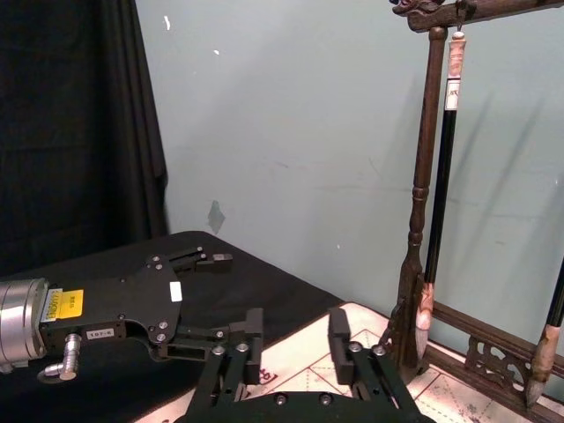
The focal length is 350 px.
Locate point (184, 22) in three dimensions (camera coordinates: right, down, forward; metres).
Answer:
(-0.196, -0.389, 0.707)

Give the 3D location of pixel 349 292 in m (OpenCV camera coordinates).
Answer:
(0.102, 0.119, 0.511)

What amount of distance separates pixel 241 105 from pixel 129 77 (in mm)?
394

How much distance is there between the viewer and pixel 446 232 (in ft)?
1.270

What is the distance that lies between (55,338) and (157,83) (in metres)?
0.743

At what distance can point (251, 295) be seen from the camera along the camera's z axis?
1.724ft

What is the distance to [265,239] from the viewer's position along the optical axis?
0.642 m

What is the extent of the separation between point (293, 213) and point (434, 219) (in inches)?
12.51

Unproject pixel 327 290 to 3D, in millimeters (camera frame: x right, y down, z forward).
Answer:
(74, 123, 543)

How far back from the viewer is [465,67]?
13.37 inches

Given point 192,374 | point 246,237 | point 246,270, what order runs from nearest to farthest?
1. point 192,374
2. point 246,270
3. point 246,237

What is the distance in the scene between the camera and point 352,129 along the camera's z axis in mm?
456

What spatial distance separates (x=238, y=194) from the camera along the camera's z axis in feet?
2.230

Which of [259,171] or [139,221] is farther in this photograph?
[139,221]

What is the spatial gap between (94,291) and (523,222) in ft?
1.270

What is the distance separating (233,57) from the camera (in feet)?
2.005

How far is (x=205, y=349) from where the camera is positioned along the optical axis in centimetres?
25.0

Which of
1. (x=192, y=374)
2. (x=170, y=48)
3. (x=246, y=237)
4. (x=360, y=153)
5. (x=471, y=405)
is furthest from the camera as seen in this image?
(x=170, y=48)

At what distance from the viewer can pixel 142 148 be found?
87.5cm

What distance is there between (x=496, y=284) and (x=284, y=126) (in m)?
0.358

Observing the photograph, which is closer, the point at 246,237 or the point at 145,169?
the point at 246,237

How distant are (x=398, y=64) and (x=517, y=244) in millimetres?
229

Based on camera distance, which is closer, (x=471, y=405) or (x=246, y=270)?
(x=471, y=405)
